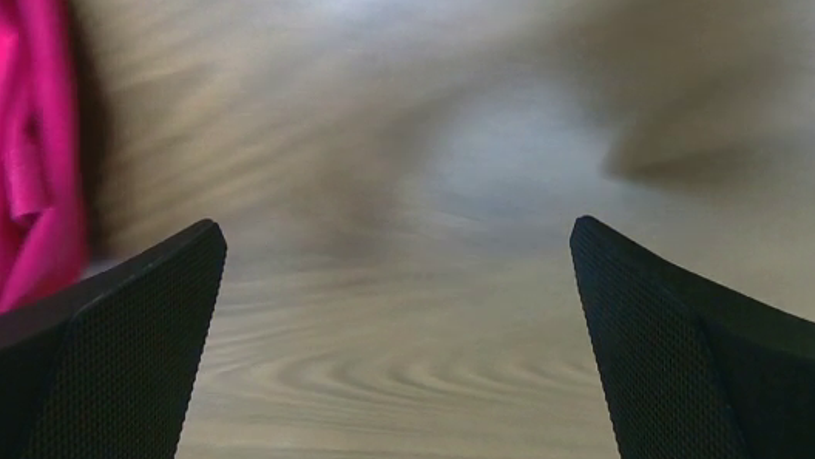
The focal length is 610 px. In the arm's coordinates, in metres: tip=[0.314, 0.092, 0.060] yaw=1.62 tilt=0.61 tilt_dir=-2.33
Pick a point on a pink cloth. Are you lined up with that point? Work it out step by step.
Pink cloth: at (0, 186)
Where the gripper would land, going straight down: (458, 163)
Error right in the image ≈ -0.163 m
Error up in the image ≈ -0.023 m
Image right, in the arm's axes = (cos(yaw), sin(yaw)) = (cos(1.62), sin(1.62)) = (-0.049, 0.999)
Image up, in the arm's axes = (-sin(yaw), cos(yaw)) = (-0.999, -0.049)
Move = error right × image right + error up × image up = -0.163 × (-0.049, 0.999) + (-0.023) × (-0.999, -0.049) = (0.031, -0.162) m
Target = tip + move = (0.314, 0.092) + (0.031, -0.162) = (0.345, -0.070) m
Length of the move = √(0.031² + (-0.162)²) = 0.165 m
Lined up (within 0.02 m)? 0.165 ≥ 0.02, so no
